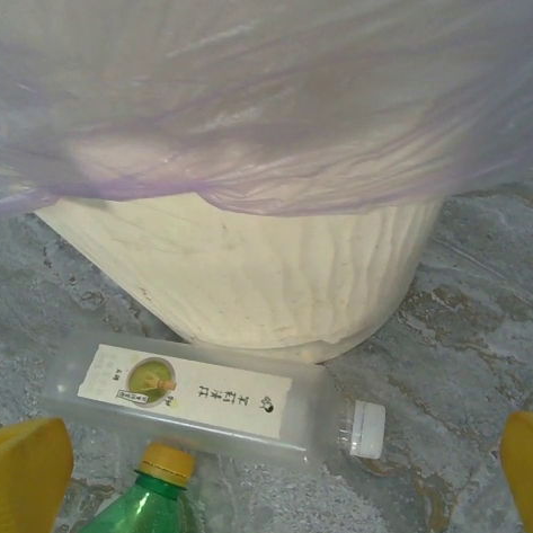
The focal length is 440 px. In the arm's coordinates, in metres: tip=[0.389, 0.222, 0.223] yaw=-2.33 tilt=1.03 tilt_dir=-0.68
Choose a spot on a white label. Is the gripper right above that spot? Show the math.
White label: at (241, 400)
Where the gripper would land: (335, 513)
Gap right in the image ≈ -0.044 m
Gap up in the image ≈ 0.052 m
Image right, in the arm's axes = (cos(yaw), sin(yaw)) = (cos(-2.33), sin(-2.33)) = (-0.688, -0.725)
Image up, in the arm's axes = (-sin(yaw), cos(yaw)) = (0.725, -0.688)
Move = gap right * image right + gap up * image up = -0.044 * (-0.688, -0.725) + 0.052 * (0.725, -0.688) = (0.068, -0.004) m
Goal = tip + move = (0.389, 0.222) + (0.068, -0.004) = (0.457, 0.218) m
Distance to move = sqrt(0.068^2 + (-0.004)^2) = 0.068 m
Lined up (within 0.02 m)? 0.068 >= 0.02, so no
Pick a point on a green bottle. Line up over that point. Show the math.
Green bottle: at (151, 512)
Where the gripper would land: (335, 513)
Gap right in the image ≈ -0.097 m
Gap up in the image ≈ 0.000 m
Image right, in the arm's axes = (cos(yaw), sin(yaw)) = (cos(-2.33), sin(-2.33)) = (-0.688, -0.725)
Image up, in the arm's axes = (-sin(yaw), cos(yaw)) = (0.725, -0.688)
Move = gap right * image right + gap up * image up = -0.097 * (-0.688, -0.725) + 0.000 * (0.725, -0.688) = (0.067, 0.070) m
Goal = tip + move = (0.389, 0.222) + (0.067, 0.070) = (0.456, 0.292) m
Distance to move = sqrt(0.067^2 + 0.070^2) = 0.097 m
Lined up before the move (within 0.02 m)? 0.097 >= 0.02, so no
